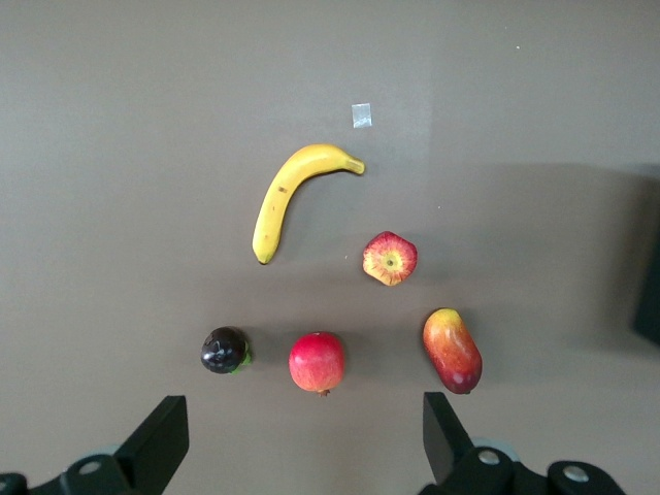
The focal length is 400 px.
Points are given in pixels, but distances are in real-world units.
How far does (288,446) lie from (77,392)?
33.3 centimetres

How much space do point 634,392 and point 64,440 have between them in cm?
86.6

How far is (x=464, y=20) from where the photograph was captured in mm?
503

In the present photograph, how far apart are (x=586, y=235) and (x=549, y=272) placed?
69 millimetres

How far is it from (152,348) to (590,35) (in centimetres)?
73.1

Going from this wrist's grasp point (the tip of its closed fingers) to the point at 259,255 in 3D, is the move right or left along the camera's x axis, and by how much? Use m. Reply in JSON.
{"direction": "left", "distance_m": 0.087}

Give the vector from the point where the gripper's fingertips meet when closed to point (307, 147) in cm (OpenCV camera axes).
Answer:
(-2.2, -19.5, 34.7)

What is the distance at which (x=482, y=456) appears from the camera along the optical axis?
106 millimetres

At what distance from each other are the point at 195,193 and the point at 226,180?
4.7cm

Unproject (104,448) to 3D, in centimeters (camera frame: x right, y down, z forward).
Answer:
(-35.8, 30.7, 62.0)

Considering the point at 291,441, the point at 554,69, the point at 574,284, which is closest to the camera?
the point at 554,69

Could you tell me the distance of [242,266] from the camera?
565 millimetres

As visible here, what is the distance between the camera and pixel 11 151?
548 millimetres

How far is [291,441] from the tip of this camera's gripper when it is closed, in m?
0.502

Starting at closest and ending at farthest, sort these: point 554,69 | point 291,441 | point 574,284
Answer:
1. point 554,69
2. point 574,284
3. point 291,441

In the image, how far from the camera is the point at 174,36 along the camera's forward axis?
1.696ft

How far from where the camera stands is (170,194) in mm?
551

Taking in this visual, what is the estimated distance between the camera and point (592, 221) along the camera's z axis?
0.538 meters

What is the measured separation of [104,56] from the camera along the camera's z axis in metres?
0.524

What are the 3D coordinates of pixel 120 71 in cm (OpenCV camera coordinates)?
(-28.3, -24.0, 52.6)

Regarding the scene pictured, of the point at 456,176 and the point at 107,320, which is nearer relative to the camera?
the point at 456,176

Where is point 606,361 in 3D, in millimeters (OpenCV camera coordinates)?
(394, 157, 569)

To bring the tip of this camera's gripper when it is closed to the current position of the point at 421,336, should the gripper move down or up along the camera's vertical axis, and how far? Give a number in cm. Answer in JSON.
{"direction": "down", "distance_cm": 5.9}

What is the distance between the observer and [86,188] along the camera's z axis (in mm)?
553

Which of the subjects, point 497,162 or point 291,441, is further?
point 291,441

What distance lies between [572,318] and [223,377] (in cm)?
51.2

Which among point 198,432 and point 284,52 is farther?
point 198,432
